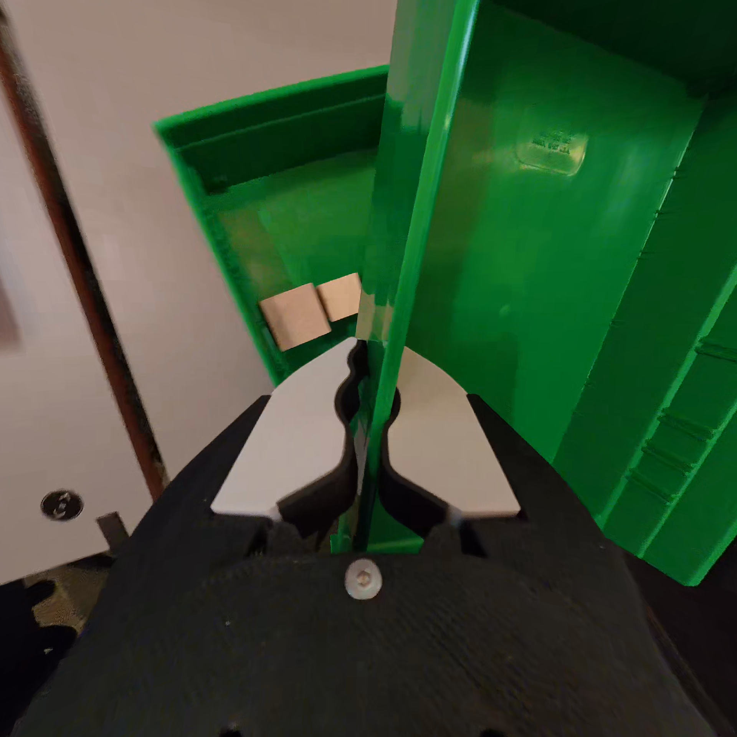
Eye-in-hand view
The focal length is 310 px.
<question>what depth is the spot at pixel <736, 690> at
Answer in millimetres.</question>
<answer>Depth: 297 mm.</answer>
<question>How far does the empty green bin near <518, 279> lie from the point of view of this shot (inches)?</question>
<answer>It's 7.2 in away.</answer>
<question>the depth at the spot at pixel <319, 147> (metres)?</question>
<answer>Somewhere near 0.300 m.</answer>
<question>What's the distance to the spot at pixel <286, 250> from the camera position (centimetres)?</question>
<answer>Estimated at 32.8 cm.</answer>
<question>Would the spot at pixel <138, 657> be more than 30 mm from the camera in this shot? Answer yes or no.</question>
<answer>Yes</answer>
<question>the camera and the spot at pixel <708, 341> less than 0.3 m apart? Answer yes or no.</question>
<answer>Yes</answer>
